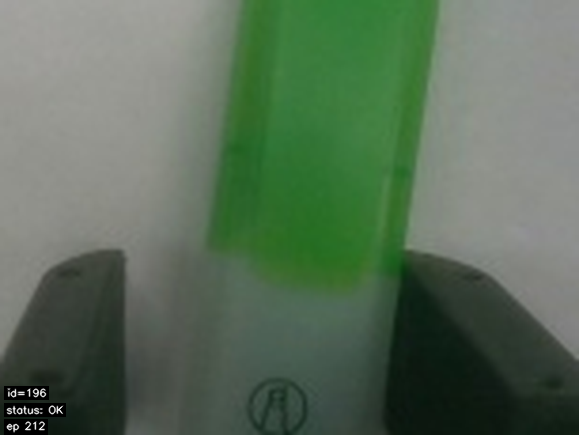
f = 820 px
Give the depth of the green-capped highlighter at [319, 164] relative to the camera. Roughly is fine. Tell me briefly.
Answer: Somewhere near 0.10 metres.
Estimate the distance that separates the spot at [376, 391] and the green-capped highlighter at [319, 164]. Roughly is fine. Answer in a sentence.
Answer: It comes to 0.03 metres.
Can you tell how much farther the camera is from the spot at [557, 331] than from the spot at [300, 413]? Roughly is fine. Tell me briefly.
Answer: About 0.02 metres further away.
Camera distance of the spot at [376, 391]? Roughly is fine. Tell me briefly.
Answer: About 0.10 metres.
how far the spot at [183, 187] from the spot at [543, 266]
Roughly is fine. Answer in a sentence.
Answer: My estimate is 0.05 metres.
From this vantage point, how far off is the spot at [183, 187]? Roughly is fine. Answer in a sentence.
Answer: Its depth is about 0.11 metres.
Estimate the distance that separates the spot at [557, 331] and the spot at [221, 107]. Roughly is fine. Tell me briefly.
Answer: Looks like 0.05 metres.
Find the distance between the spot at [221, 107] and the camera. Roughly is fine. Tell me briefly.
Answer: Somewhere near 0.11 metres.
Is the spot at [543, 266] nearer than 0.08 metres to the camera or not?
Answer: nope
